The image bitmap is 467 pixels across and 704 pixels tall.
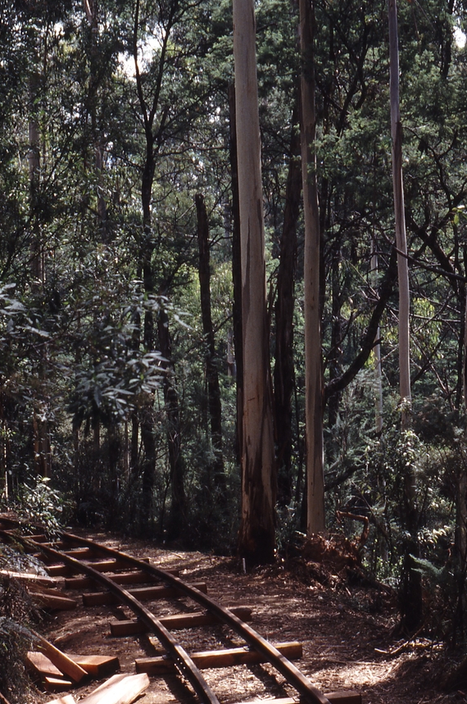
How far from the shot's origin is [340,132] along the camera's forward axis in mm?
16877

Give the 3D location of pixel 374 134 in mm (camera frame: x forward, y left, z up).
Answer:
(15165, -2541, 3929)

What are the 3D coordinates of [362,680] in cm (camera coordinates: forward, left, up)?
(678, -103, -262)

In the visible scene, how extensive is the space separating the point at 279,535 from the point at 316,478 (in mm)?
1114

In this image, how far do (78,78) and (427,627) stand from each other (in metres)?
12.1

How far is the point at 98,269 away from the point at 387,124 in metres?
9.81

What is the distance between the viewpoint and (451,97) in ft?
47.6

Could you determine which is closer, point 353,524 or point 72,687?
point 72,687

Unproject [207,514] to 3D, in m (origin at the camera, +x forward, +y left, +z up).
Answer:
(17.01, 0.51, -3.23)

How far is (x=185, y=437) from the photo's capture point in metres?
19.4

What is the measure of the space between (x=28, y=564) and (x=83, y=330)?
3890 millimetres

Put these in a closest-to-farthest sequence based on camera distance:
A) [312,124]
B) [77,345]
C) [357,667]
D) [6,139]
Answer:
[77,345] → [357,667] → [6,139] → [312,124]

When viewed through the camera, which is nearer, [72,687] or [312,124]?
[72,687]

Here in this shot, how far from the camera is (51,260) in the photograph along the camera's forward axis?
44.0 ft

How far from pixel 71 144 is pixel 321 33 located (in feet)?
18.3

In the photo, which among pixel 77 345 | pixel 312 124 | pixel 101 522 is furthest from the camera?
pixel 101 522

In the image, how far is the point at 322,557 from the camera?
11382 millimetres

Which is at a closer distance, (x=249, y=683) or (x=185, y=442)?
(x=249, y=683)

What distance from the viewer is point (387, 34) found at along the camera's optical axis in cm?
1660

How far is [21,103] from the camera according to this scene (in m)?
12.9

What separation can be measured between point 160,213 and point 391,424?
1595 cm

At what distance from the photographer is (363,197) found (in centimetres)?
1594

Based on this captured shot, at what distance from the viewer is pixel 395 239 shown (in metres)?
17.2
